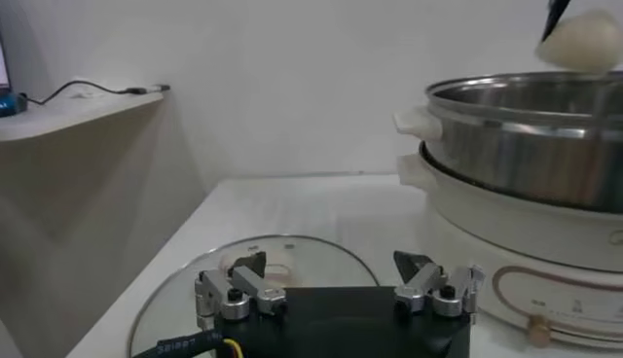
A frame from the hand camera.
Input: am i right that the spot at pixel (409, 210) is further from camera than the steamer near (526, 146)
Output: yes
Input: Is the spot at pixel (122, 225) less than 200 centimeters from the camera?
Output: yes
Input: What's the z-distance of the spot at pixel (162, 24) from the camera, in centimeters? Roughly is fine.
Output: 64 centimeters
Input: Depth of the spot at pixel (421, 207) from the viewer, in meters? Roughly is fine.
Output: 0.57 meters
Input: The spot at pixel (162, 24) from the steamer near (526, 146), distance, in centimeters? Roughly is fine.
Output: 67 centimeters
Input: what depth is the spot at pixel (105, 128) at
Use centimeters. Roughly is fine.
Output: 72 centimeters
